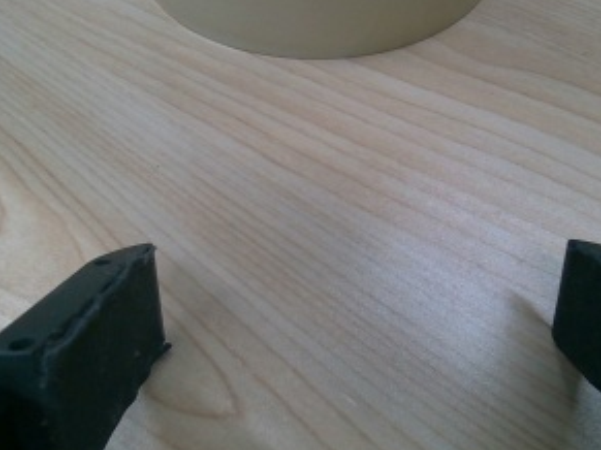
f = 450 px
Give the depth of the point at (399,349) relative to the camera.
3.8 in
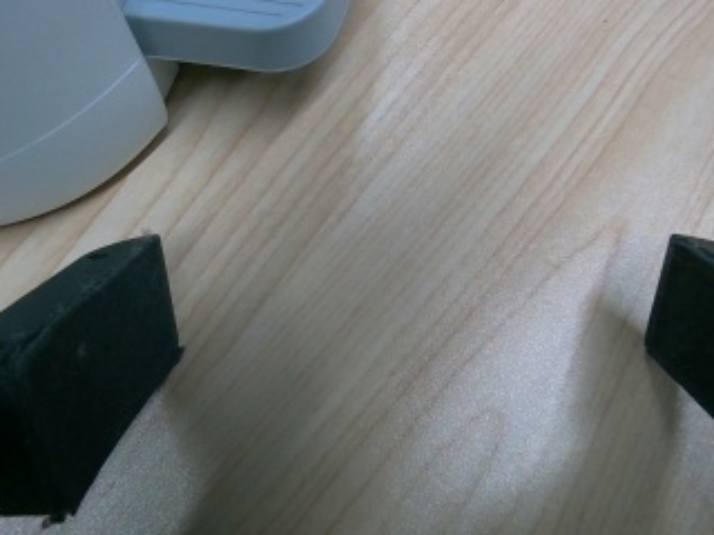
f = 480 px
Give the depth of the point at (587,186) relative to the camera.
4.2 in
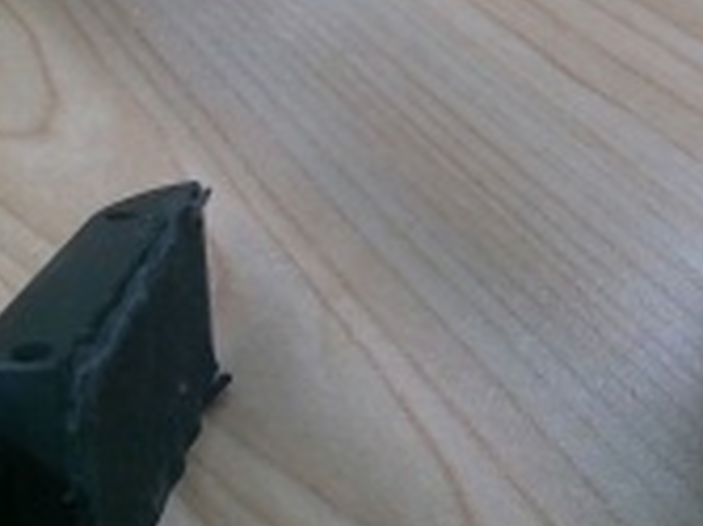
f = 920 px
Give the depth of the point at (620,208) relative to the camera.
4.5 in
